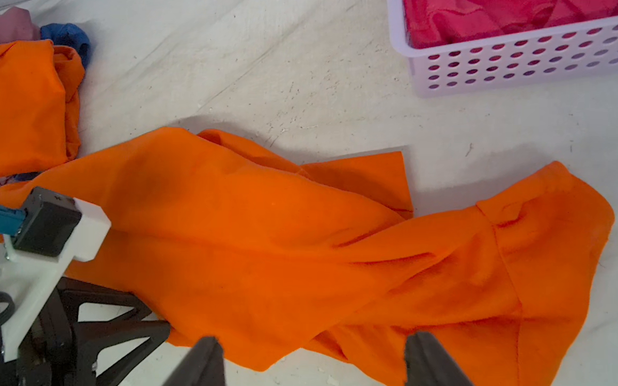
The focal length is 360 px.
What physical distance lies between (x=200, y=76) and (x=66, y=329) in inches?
10.95

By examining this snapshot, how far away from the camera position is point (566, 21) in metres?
0.271

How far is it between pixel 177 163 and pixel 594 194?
0.343 meters

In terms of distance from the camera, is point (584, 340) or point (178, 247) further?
point (178, 247)

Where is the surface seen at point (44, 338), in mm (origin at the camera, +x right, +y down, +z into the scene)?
(-170, 86, 243)

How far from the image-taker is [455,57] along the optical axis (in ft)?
0.862

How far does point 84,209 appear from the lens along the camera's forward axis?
0.243 meters

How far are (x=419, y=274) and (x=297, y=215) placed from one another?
10.4 cm

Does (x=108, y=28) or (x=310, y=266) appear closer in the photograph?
(x=310, y=266)

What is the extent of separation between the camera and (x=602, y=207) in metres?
0.250

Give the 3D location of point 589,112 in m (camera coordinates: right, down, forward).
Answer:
(0.227, -0.061, 0.283)

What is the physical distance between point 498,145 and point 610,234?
0.311ft

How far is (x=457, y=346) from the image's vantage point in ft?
0.861

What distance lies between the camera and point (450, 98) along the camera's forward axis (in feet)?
1.057

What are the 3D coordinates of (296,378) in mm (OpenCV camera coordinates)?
(-10, 136, 306)

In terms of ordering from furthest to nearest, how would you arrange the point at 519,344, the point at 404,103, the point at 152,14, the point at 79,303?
the point at 152,14 > the point at 404,103 > the point at 79,303 > the point at 519,344

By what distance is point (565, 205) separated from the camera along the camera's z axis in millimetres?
257

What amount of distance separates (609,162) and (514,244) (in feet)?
0.327

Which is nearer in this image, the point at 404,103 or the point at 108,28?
the point at 404,103

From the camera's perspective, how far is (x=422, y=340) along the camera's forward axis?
95mm

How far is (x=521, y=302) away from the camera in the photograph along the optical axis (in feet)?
0.834

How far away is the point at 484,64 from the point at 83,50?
519 mm

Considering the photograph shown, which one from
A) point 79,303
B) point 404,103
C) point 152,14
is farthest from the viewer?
point 152,14
